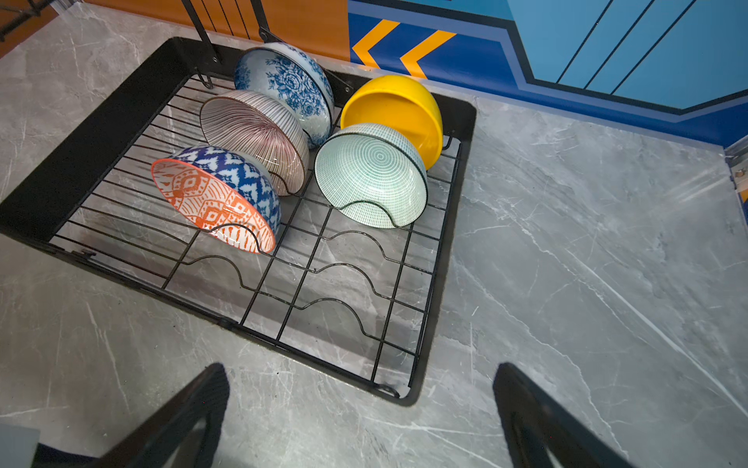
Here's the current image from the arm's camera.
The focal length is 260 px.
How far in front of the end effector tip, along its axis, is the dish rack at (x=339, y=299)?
Around 13.2 centimetres.

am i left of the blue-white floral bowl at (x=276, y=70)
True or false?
False.

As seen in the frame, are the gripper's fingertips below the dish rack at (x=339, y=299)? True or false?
True.

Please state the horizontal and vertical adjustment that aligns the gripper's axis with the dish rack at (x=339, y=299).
2.2 centimetres to the left; 8.3 centimetres down.

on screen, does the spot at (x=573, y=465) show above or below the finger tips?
Below.

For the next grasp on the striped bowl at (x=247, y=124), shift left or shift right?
Left.

